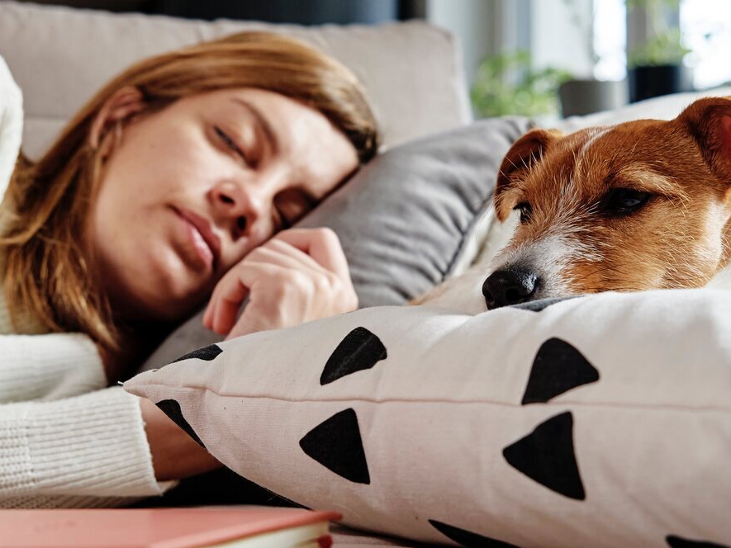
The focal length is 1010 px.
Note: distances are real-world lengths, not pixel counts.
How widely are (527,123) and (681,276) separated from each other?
633mm

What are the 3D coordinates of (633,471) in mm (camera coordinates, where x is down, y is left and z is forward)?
(99, -133, 513)

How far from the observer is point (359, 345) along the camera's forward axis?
0.66 m

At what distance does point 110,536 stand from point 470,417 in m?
0.22

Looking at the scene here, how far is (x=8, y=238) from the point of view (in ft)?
4.29

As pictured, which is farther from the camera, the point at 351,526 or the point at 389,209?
the point at 389,209

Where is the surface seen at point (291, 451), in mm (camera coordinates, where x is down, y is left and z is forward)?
(115, 48, 655)

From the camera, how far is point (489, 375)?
0.58m

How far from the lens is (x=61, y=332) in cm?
129

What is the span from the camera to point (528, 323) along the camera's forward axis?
1.98 feet

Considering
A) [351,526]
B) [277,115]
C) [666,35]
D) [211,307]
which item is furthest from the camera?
[666,35]

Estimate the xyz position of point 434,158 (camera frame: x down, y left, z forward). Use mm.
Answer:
(-155, -91, 1370)

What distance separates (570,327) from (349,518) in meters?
0.22

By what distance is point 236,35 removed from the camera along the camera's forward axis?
5.20 ft

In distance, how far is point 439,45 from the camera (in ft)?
6.36

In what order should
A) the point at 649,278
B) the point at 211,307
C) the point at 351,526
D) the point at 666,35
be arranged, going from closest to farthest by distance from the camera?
the point at 351,526, the point at 649,278, the point at 211,307, the point at 666,35

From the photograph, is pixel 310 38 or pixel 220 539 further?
pixel 310 38

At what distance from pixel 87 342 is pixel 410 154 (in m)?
0.49

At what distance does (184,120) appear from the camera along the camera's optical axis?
1.36 metres

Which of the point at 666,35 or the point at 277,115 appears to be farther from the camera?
the point at 666,35

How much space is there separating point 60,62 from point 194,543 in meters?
1.37

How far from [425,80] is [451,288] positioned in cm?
87

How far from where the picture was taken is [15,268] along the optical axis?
4.23 ft
